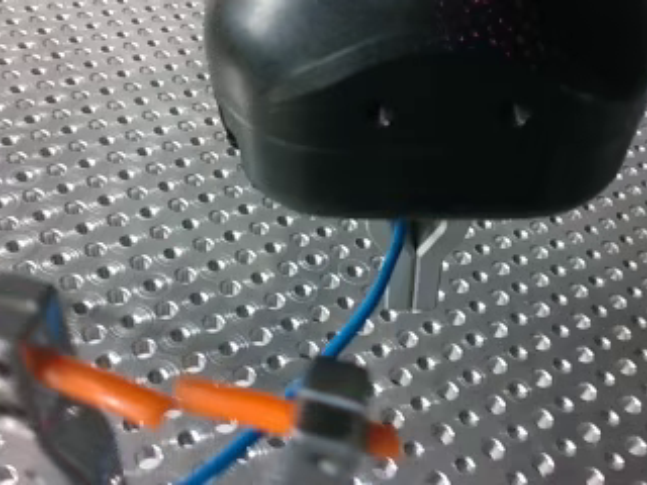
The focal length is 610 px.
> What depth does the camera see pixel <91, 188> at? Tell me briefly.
About 30.2cm.
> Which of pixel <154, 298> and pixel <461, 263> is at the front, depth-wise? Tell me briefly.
Pixel <154, 298> is closer.
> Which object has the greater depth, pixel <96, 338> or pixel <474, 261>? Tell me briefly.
The farther one is pixel <474, 261>.
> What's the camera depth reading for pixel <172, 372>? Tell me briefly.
23.8cm from the camera.
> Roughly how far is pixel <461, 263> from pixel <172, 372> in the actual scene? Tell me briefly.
About 15.2cm apart.
